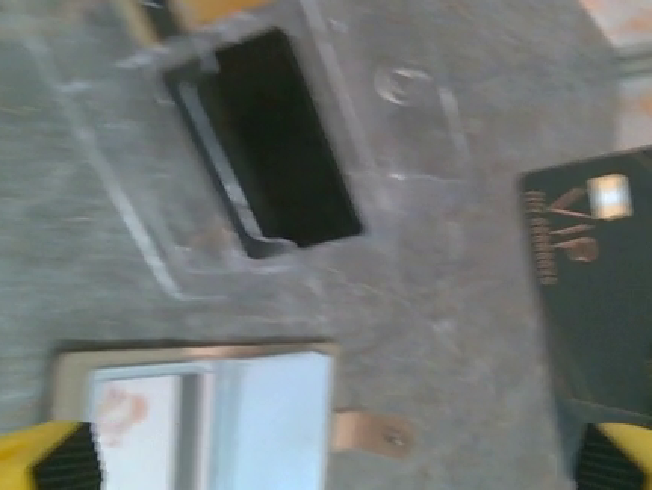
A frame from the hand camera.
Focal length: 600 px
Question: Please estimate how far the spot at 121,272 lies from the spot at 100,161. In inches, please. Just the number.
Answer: 1.8

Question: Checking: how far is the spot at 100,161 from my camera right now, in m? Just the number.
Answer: 0.237

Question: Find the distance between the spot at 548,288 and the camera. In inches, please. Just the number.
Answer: 6.2

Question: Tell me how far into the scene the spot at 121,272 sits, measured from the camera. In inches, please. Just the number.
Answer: 9.6

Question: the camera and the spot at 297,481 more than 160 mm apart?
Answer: yes

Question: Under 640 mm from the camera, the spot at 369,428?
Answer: yes

